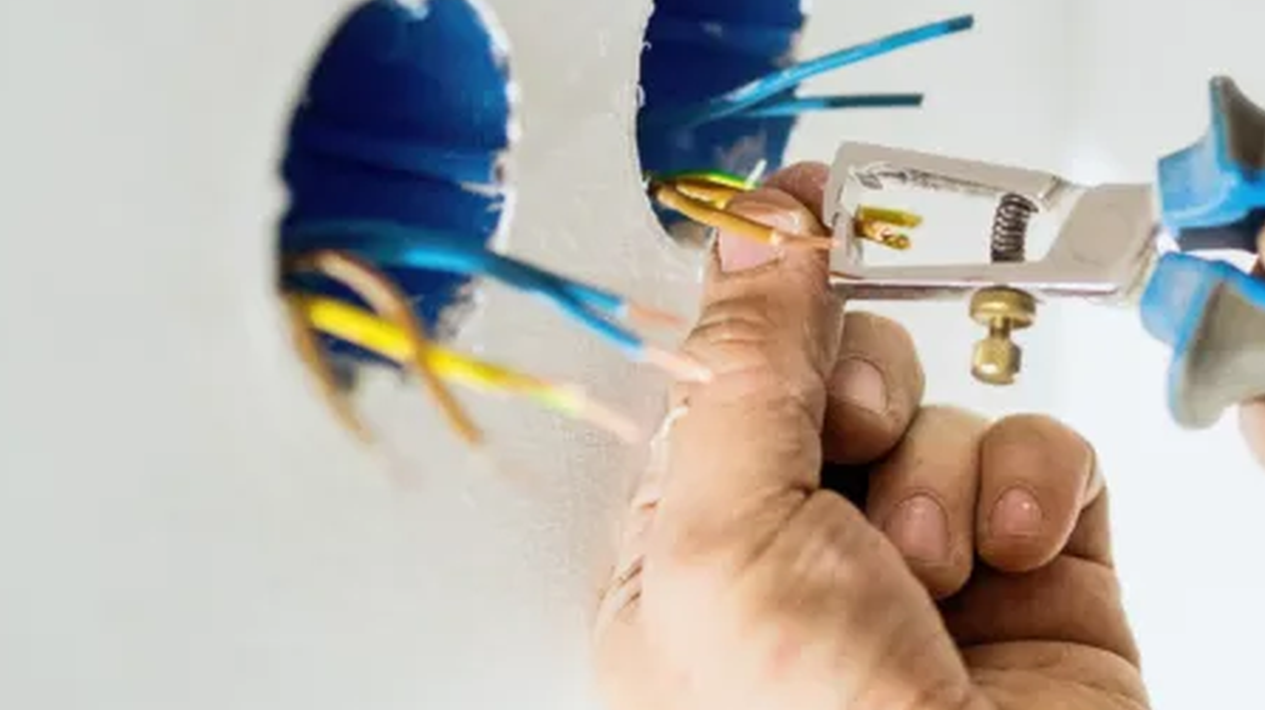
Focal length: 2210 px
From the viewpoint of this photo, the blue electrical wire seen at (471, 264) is 311 mm away.
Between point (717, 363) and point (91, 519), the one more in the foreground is point (91, 519).
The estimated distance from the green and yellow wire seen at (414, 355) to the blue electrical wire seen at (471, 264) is 19 mm.
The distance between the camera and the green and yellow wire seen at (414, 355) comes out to 297 mm.
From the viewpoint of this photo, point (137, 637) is 284 mm away.
